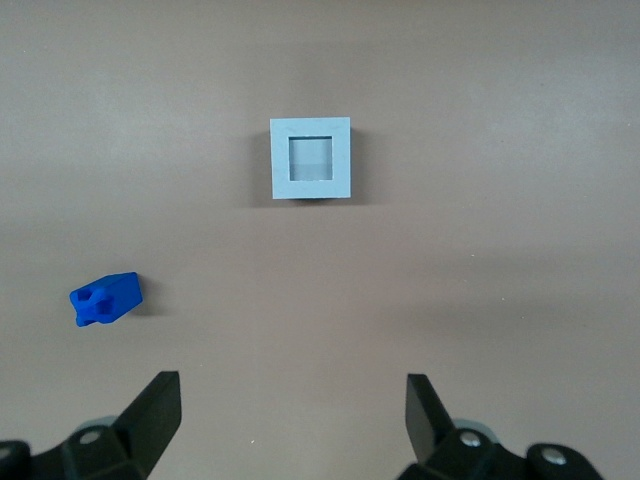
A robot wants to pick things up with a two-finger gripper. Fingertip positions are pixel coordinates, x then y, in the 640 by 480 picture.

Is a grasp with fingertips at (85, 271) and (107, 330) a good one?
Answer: Yes

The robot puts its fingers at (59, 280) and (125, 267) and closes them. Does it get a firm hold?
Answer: No

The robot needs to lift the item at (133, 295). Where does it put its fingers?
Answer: [[84, 279], [112, 324]]

